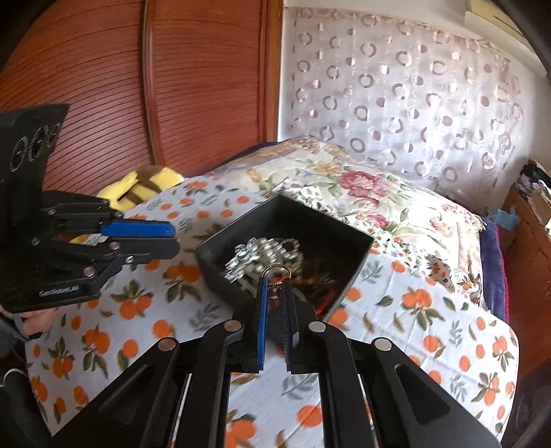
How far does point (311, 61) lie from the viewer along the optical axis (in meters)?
1.525

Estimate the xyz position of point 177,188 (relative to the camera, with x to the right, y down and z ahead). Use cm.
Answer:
(-19.0, -8.7, 38.1)

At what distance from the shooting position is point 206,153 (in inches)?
38.80

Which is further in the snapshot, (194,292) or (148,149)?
(148,149)

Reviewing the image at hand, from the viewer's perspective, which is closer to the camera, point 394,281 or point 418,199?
point 394,281

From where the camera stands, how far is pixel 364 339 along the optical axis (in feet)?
0.562

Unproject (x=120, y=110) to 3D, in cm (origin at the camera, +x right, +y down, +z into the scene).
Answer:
(-58.9, -46.8, 55.2)

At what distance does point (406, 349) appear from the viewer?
0.157m

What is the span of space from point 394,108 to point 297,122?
39.89 inches

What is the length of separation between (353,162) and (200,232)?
1.148 metres

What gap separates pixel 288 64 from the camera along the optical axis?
5.451 feet

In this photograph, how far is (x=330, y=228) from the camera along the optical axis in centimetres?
22.3

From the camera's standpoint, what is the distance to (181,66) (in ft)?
2.049

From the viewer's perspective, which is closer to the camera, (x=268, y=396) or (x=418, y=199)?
(x=268, y=396)

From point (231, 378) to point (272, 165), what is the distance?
0.958m

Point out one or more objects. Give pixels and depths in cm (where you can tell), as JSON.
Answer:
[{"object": "wooden wardrobe", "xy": [104, 86]}, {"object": "black open box", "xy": [354, 238], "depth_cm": 20.7}, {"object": "gold ring", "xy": [277, 270]}]

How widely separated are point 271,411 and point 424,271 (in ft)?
2.143

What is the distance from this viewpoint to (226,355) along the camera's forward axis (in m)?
0.064
